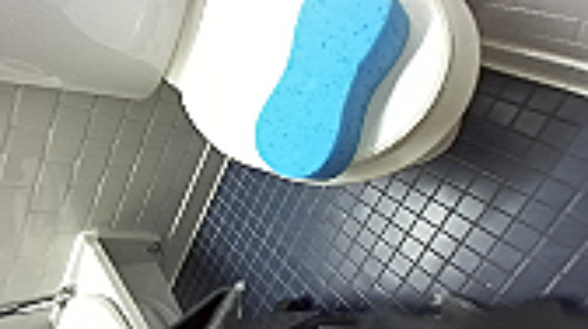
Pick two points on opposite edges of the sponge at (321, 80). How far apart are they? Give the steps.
True span ~ 10.0 cm
Edges: (288, 68), (370, 100)
Span in pixels = sqrt((370 - 288)**2 + (100 - 68)**2) = 88 px
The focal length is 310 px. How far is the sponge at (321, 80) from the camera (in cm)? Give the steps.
Distance = focal length * true span / span in pixels = 310 * 10.0 / 88 = 35.2 cm
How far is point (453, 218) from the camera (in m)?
0.693
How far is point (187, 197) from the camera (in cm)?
117.0
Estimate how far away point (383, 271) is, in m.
0.782
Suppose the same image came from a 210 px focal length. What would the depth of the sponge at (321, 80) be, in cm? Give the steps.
Distance = focal length * true span / span in pixels = 210 * 10.0 / 88 = 23.9 cm
